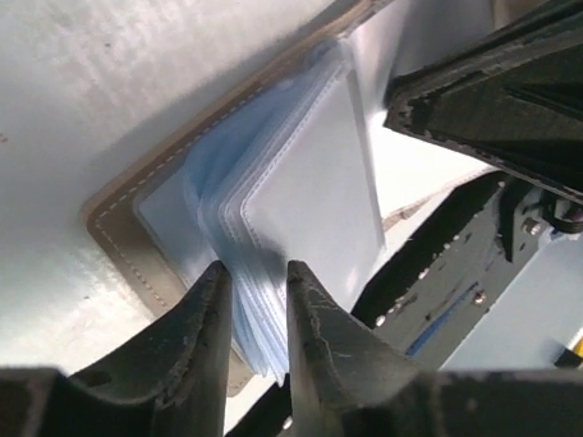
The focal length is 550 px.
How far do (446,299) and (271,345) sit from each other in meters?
0.179

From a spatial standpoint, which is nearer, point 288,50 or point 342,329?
point 342,329

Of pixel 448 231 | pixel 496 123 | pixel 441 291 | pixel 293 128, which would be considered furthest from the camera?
pixel 441 291

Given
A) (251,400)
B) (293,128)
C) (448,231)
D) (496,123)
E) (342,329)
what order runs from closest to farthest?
(342,329) < (293,128) < (496,123) < (251,400) < (448,231)

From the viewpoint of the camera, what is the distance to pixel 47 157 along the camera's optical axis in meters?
0.116

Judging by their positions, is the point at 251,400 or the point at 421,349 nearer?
the point at 251,400

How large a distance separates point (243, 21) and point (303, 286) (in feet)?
0.219

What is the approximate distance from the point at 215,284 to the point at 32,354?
57 millimetres

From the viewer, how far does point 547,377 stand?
0.034 meters

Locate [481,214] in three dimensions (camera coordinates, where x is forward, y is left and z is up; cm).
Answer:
(30.0, -10.2, 0.2)

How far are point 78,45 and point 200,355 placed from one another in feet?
0.223

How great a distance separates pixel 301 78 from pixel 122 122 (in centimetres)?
5.1

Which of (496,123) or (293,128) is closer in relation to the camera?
(293,128)

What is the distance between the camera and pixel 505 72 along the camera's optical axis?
165 millimetres

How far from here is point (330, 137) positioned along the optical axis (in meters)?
0.157

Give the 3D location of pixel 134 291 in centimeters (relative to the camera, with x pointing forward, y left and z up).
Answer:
(15.3, 4.4, -2.1)

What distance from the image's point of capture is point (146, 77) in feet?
0.403

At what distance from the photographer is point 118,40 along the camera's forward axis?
4.49 inches

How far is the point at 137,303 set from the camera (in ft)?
0.513

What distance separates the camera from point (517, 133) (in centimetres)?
17.4

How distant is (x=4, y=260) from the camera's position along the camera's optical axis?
120 mm

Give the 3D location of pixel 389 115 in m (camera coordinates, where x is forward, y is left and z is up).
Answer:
(0.181, -0.032, 0.034)
